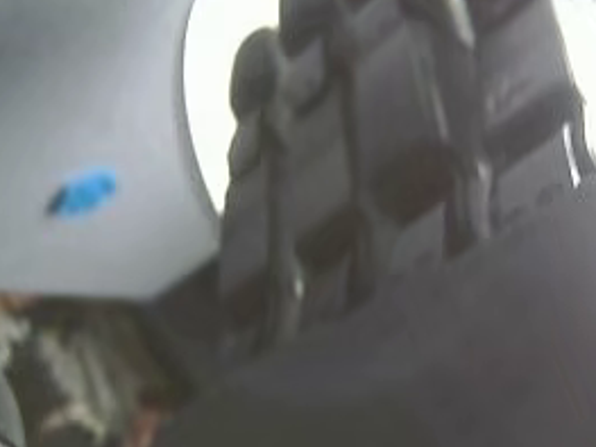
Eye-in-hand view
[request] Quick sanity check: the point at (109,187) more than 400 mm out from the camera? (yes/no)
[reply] yes
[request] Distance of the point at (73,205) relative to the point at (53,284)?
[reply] 168 mm
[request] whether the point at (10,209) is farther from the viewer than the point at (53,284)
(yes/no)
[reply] no
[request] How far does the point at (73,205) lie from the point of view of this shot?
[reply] 593 mm
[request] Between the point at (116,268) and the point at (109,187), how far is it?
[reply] 220 mm
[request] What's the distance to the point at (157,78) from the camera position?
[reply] 495 mm
